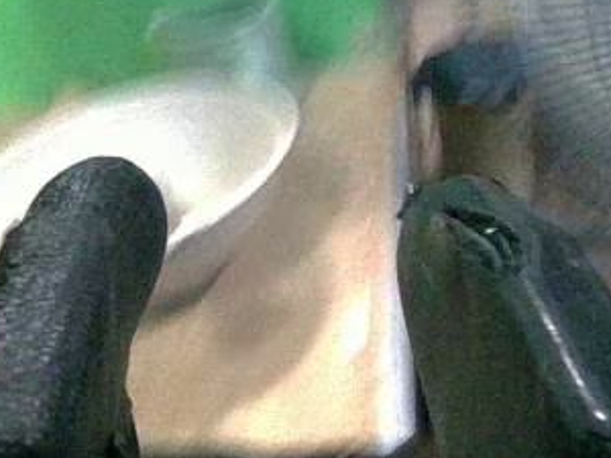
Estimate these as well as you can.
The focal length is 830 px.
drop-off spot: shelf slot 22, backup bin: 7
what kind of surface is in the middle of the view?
it's a smooth light tan surface, like a tabletop, with a pale edge on the right.
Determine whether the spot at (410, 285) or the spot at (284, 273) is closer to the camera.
the spot at (410, 285)
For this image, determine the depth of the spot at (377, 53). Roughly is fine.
55 centimeters
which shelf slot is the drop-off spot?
slot 22
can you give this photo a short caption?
black gripper fingers over a tabletop
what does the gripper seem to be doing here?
reaching toward a white dish
